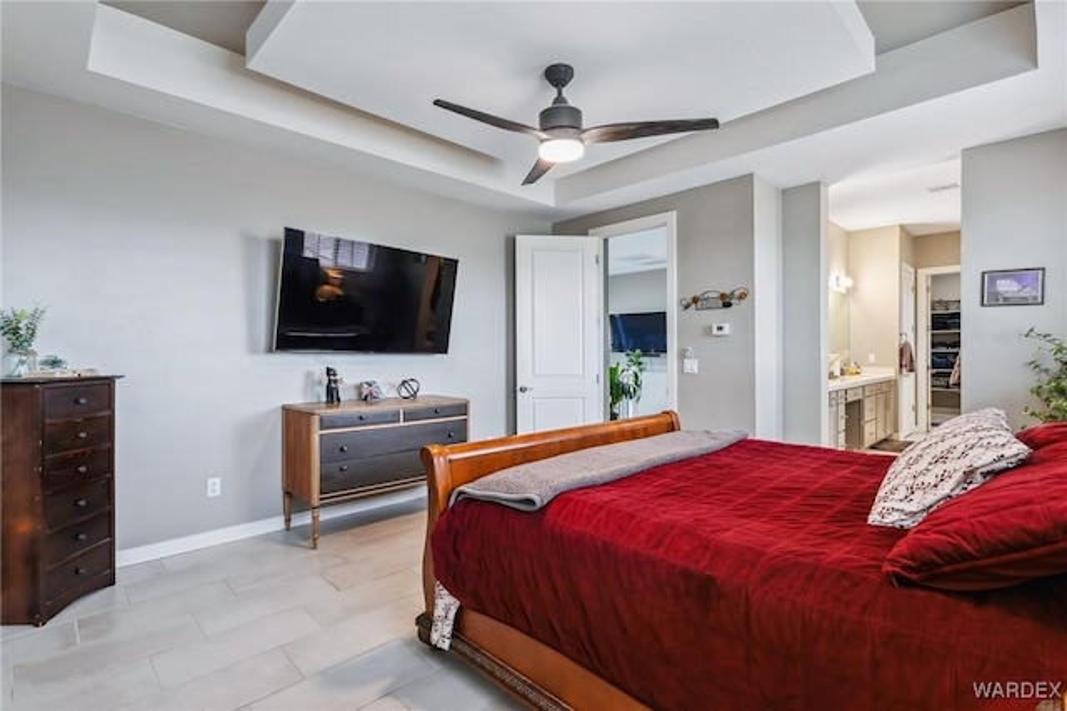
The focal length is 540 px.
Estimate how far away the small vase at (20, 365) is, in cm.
264.8
